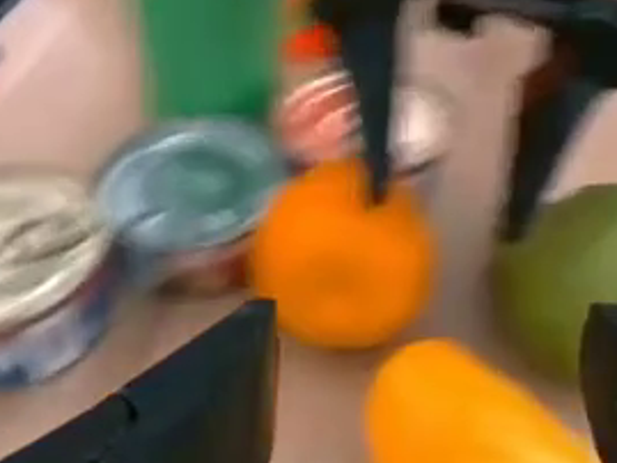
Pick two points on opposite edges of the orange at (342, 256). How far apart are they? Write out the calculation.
Physical size: about 7.0 cm
Edges: (264, 217), (428, 299)
Apparent size = sqrt((428 - 264)^2 + (299 - 217)^2) = 183 px
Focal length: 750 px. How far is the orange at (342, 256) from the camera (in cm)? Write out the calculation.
Depth = focal length * physical size / apparent size = 750 * 7.0 / 183 = 28.7 cm
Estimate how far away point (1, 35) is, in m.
0.468
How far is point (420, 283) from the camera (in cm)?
28.2
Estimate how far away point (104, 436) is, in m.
0.065
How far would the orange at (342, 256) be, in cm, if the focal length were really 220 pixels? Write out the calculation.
Depth = focal length * physical size / apparent size = 220 * 7.0 / 183 = 8.4 cm
